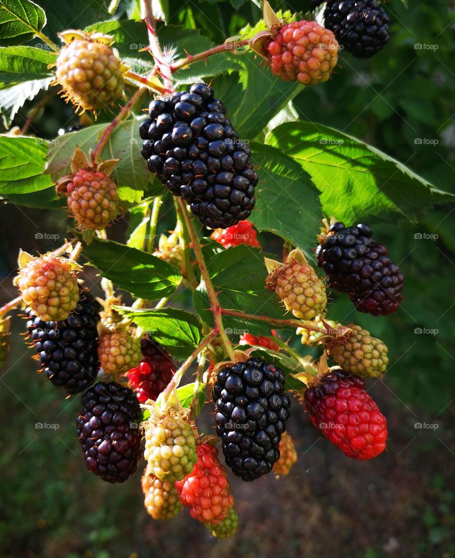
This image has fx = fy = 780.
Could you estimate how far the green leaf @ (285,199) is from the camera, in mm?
Its depth is about 177 mm.
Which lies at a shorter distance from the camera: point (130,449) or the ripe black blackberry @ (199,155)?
The nearer one is the ripe black blackberry @ (199,155).
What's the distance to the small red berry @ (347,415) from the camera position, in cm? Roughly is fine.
Around 16 cm.
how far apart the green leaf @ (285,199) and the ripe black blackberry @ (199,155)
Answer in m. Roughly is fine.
It's about 0.04 m.
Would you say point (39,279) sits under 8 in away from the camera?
yes
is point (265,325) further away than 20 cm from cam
no
